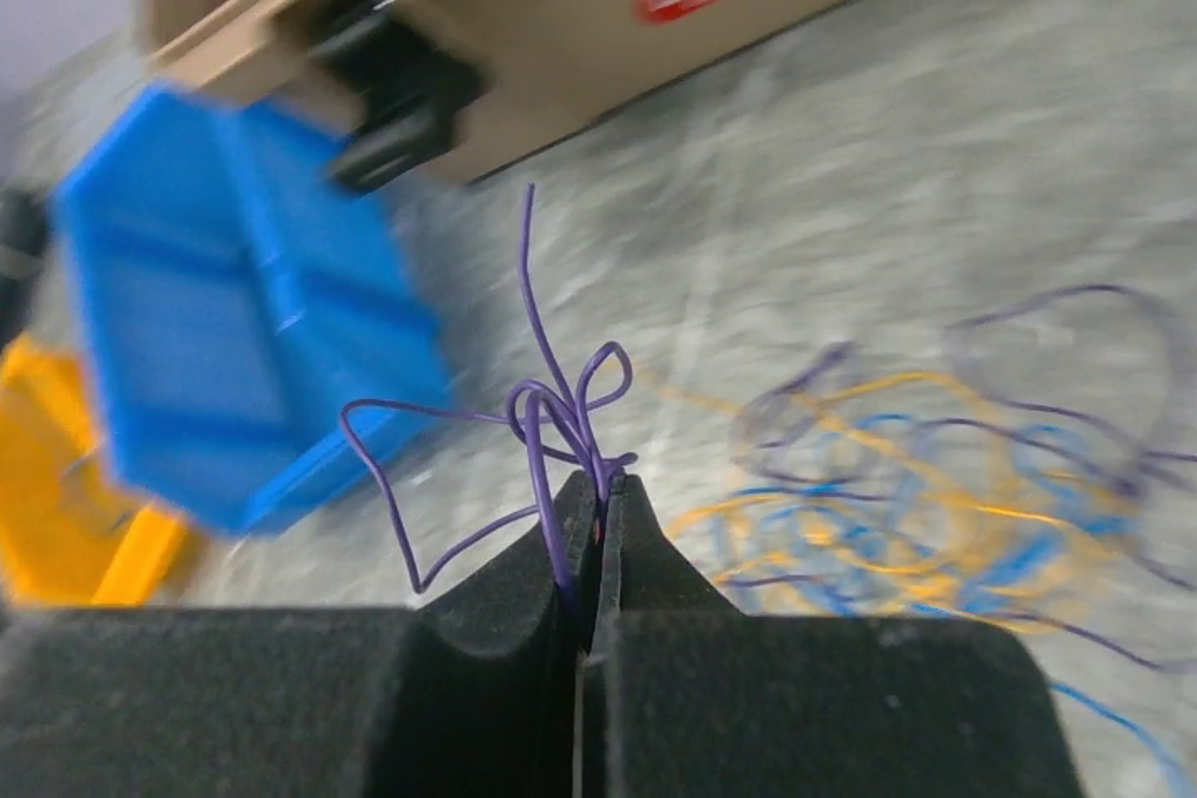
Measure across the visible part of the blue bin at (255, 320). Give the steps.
Real span ~ 17.5 cm
Edges: (86, 336), (403, 269)
Span in pixels = sqrt((403 - 86)**2 + (336 - 269)**2) = 324 px
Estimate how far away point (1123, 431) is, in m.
0.274
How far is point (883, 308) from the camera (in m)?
0.320
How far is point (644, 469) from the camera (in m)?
0.360
